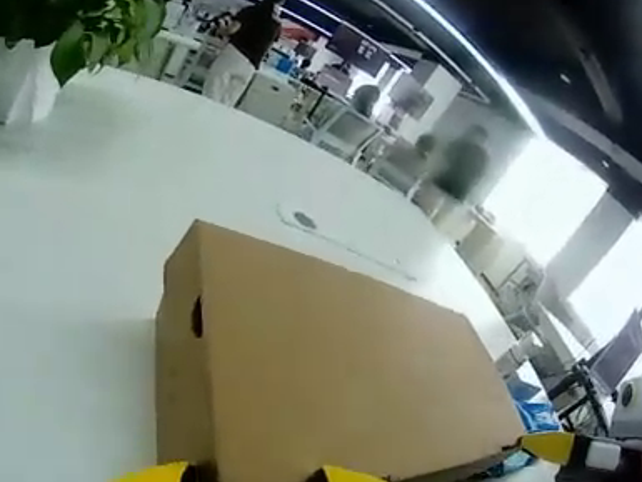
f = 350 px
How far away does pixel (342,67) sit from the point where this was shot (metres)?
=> Its depth is about 3.062 m.
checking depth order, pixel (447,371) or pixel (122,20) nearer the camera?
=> Pixel (447,371), I think.
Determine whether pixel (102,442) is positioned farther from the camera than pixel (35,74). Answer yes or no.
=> no
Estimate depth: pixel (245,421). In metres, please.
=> Somewhere near 0.108 m.
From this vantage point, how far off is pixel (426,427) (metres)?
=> 0.162 m.
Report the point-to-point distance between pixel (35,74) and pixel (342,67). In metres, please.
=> It's about 3.163 m.
